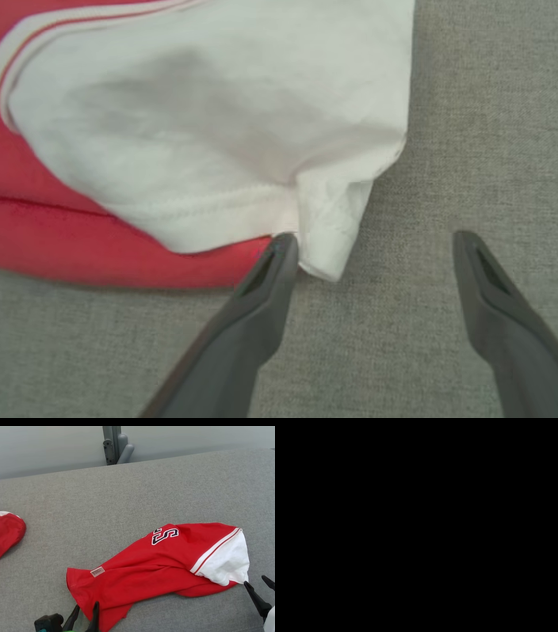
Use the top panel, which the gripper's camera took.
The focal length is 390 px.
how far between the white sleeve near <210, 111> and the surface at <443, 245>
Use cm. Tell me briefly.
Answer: Between the white sleeve near <210, 111> and the surface at <443, 245>, the distance is 8.6 cm.
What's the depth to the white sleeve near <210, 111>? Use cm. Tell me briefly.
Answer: The white sleeve near <210, 111> has a depth from the camera of 11.5 cm.
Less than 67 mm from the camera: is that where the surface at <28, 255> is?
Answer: No
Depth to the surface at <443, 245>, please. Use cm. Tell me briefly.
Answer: The surface at <443, 245> is at a depth of 12.7 cm.
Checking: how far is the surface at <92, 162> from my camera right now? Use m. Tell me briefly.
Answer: From the viewpoint of this photo, the surface at <92, 162> is 0.119 m away.
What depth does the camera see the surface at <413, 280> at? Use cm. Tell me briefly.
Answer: In this image, the depth of the surface at <413, 280> is roughly 12.6 cm.
